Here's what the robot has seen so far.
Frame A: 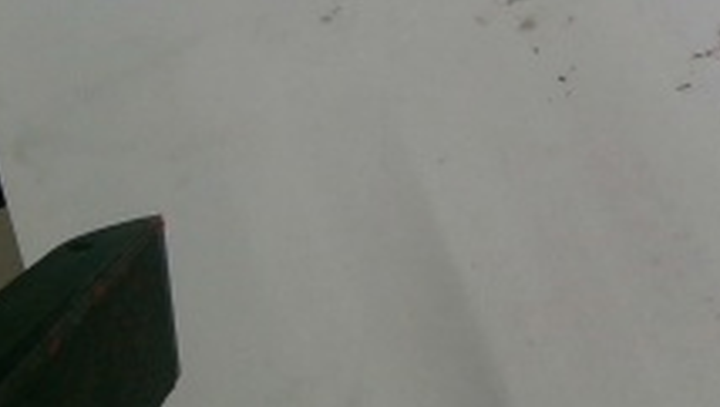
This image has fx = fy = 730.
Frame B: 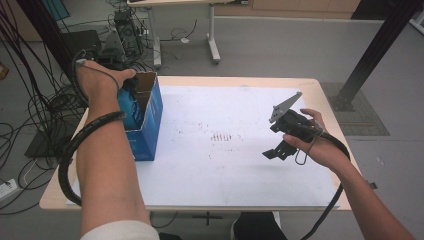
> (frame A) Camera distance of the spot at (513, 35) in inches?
That's 9.7 inches.
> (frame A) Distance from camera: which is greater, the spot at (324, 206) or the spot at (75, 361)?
The spot at (324, 206) is more distant.
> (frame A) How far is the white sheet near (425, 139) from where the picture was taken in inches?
Estimated at 9.5 inches.
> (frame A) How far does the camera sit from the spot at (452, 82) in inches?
Approximately 9.6 inches.
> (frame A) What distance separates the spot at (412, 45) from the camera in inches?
I'd estimate 9.8 inches.
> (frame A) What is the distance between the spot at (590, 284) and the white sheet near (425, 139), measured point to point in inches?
Roughly 2.8 inches.
